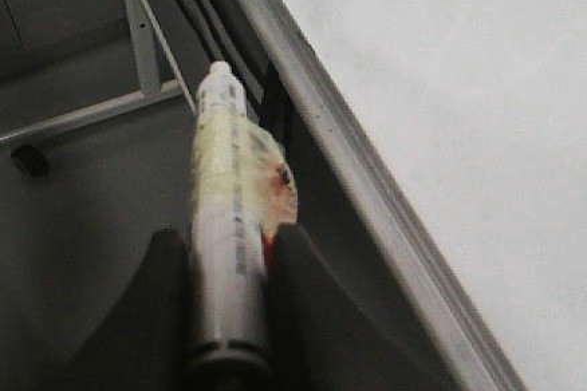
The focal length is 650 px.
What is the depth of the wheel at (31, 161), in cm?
123.3
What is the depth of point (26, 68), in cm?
135.1
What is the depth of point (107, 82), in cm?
137.4
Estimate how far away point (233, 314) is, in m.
0.091
